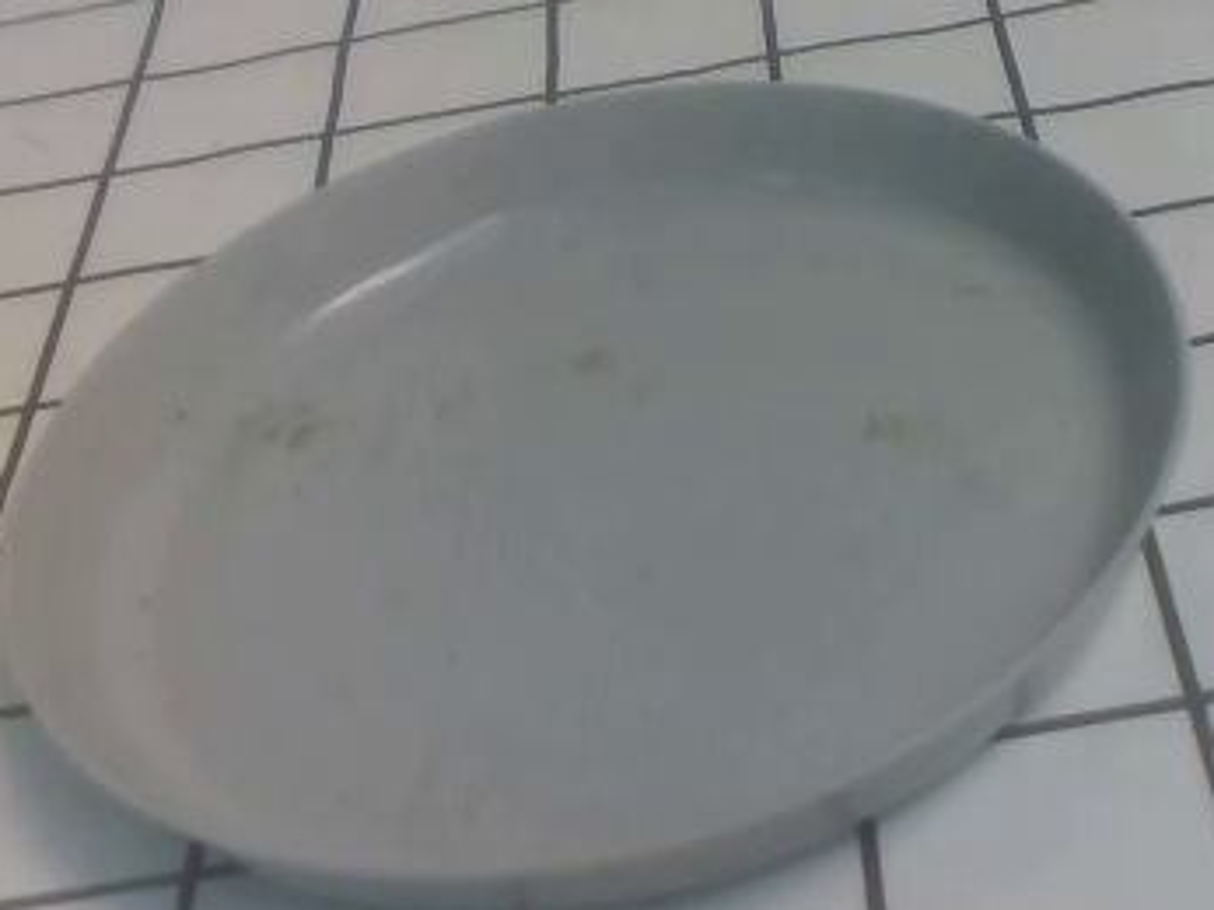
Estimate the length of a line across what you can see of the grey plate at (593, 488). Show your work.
True size ≈ 18.8 cm
Opposite edges: (4, 662), (1187, 347)
Size in the image = √((1187 - 4)² + (662 - 347)²) = 1224 px
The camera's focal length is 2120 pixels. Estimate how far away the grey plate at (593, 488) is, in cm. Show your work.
Distance = focal length × true size / size in the image = 2120 × 18.8 / 1224 = 32.6 cm
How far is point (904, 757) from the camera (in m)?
0.283
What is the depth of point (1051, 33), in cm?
45.1
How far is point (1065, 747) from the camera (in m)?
0.299
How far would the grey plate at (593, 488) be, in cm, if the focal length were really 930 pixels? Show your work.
Distance = focal length × true size / size in the image = 930 × 18.8 / 1224 = 14.3 cm
